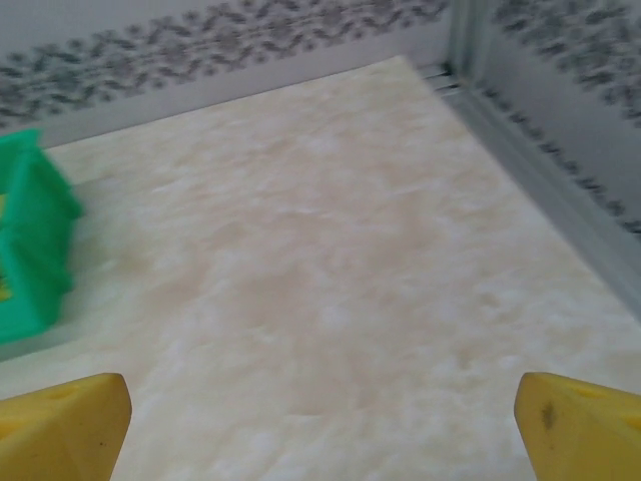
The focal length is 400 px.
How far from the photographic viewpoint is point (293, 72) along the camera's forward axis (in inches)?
18.77

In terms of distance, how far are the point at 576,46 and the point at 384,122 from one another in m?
0.180

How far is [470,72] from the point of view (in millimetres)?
494

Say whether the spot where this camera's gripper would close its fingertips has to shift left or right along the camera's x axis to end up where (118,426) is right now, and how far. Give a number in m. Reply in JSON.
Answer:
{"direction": "left", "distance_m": 0.047}

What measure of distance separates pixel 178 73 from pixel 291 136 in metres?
0.154

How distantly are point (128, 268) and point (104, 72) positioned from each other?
9.30 inches

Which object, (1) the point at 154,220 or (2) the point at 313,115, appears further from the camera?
(2) the point at 313,115

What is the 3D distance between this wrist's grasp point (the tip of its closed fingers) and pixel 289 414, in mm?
164

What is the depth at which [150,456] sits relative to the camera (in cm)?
23.6

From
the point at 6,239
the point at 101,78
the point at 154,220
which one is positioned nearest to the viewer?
the point at 6,239

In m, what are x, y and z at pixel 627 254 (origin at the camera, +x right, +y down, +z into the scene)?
(0.235, 0.007, 0.299)

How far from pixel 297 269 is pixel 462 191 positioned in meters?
0.157

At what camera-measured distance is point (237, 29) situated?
0.427 metres

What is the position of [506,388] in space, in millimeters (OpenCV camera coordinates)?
(112, 86, 235)

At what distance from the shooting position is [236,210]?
1.180ft

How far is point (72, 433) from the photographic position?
0.074 meters

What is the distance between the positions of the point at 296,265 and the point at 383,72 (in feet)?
0.976

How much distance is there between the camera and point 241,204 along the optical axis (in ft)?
1.194

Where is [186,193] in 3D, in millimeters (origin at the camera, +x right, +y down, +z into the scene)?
(-130, -49, 383)

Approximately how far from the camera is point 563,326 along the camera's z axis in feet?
0.834

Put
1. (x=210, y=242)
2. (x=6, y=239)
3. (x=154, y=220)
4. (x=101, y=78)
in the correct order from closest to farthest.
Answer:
(x=6, y=239)
(x=210, y=242)
(x=154, y=220)
(x=101, y=78)

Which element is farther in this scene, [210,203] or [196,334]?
[210,203]

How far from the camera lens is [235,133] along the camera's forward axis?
43.7cm

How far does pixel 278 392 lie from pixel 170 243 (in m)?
0.170

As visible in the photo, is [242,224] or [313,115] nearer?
[242,224]

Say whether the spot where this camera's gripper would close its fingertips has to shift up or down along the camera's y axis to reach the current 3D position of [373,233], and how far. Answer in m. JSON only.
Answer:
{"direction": "up", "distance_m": 0.044}

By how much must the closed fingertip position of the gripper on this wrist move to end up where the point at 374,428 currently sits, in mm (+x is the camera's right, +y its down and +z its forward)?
(31, 73, 137)
